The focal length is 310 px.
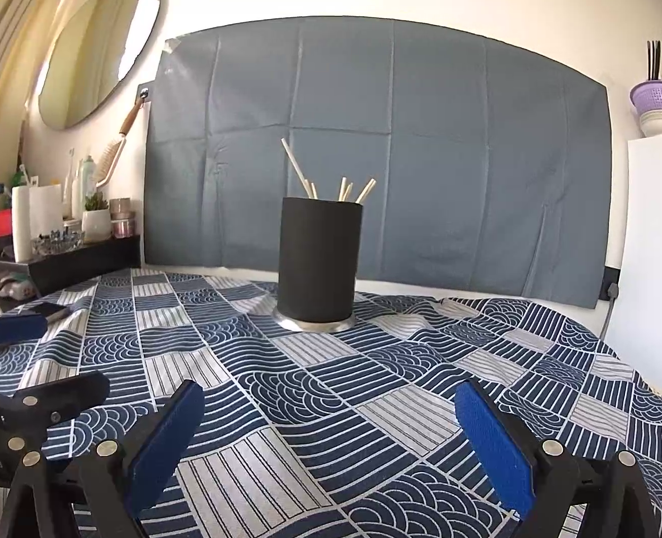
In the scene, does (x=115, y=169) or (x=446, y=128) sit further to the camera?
(x=115, y=169)

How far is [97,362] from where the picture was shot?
240mm

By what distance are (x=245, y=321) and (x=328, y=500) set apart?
271 mm

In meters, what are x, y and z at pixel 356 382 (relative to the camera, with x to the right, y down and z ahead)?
(0.024, 0.104, 0.275)

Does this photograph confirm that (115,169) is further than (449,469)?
Yes

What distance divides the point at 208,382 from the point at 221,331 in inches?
4.05

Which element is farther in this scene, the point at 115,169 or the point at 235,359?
the point at 115,169

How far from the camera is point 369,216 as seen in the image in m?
0.617

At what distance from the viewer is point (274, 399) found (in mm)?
233

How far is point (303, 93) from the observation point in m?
0.584

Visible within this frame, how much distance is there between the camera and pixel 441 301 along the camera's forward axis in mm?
555

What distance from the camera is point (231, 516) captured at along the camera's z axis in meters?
0.119

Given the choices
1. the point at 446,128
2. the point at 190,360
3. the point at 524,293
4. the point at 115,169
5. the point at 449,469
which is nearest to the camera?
the point at 449,469

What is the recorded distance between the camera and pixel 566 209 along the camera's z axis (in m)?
0.561

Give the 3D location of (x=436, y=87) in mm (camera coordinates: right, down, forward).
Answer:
(221, -386, 551)

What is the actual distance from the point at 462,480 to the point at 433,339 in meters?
0.238

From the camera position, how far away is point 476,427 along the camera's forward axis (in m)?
0.084

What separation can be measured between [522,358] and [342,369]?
241 millimetres

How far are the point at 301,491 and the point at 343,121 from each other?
616 millimetres

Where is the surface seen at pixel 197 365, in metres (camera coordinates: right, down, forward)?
(-0.129, 0.092, 0.272)

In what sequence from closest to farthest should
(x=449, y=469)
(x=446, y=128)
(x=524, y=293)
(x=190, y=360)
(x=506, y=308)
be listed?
(x=449, y=469) < (x=190, y=360) < (x=506, y=308) < (x=446, y=128) < (x=524, y=293)

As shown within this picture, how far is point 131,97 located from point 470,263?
94.2 centimetres

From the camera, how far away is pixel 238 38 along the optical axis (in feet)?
1.865
